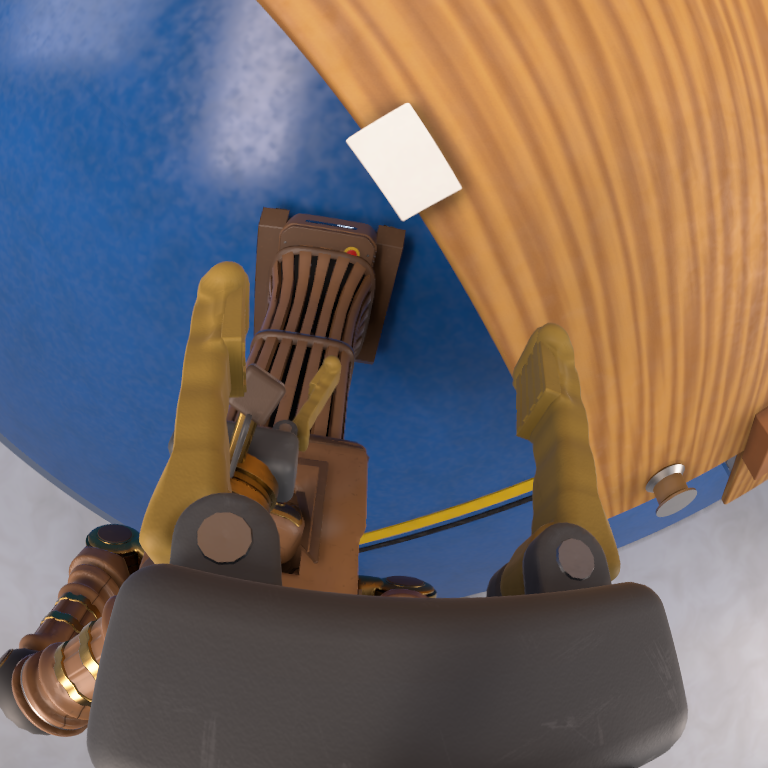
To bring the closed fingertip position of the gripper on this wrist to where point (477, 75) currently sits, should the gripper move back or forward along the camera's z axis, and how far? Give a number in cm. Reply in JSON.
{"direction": "forward", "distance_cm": 22.0}

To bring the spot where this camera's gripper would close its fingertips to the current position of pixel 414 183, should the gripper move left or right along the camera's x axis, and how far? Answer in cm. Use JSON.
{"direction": "right", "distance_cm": 3.5}

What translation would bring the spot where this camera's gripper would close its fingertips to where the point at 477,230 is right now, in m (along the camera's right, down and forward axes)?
(0.129, -0.195, 0.366)

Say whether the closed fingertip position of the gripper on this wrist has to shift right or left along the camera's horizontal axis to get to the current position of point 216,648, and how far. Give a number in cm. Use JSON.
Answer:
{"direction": "left", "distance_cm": 2.1}

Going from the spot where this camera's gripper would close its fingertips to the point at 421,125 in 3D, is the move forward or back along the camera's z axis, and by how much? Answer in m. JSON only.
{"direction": "forward", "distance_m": 0.242}

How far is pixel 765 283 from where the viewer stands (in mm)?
503

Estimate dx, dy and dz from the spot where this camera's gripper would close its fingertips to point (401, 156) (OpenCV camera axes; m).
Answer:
(0.018, -0.252, 0.269)

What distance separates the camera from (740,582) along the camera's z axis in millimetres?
2137

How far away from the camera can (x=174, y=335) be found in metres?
1.50

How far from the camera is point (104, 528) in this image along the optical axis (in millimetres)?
470

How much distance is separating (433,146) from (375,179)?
3.25 inches

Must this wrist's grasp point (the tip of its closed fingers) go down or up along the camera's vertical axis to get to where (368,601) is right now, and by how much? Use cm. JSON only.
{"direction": "down", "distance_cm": 5.0}

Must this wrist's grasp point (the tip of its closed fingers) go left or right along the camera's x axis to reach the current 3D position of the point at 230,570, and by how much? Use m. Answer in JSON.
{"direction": "left", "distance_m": 0.026}

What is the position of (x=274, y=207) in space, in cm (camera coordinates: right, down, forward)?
(-36.9, -59.5, 115.5)

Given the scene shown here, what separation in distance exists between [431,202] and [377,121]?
0.12 meters

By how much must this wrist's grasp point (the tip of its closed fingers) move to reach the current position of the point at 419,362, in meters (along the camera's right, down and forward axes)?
(0.147, -0.069, 1.472)

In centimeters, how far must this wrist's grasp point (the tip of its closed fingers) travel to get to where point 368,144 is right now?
37.0

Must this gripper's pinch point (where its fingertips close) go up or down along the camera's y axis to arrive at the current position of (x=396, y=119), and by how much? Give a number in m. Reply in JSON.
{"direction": "up", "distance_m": 0.287}

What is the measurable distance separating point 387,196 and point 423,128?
3.89 inches

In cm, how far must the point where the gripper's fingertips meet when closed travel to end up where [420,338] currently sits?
140.6
